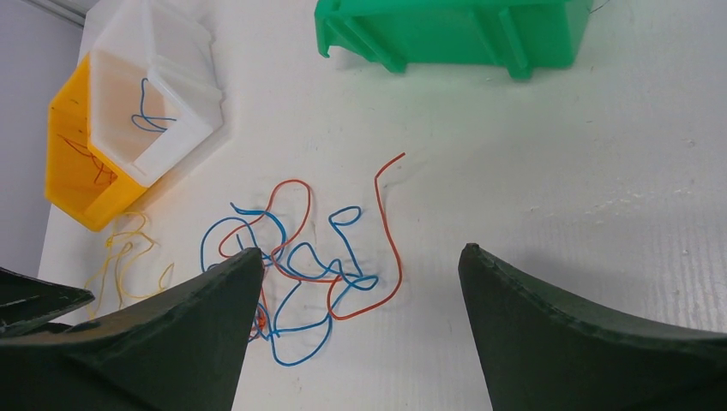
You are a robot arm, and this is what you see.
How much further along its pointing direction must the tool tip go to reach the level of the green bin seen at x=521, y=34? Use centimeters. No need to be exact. 10 cm.
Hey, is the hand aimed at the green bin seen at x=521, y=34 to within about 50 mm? No.
